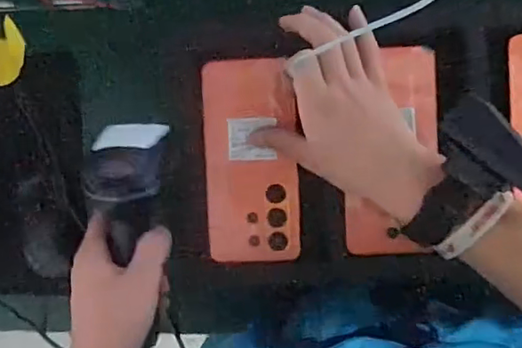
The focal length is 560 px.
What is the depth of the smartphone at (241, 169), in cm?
47.2
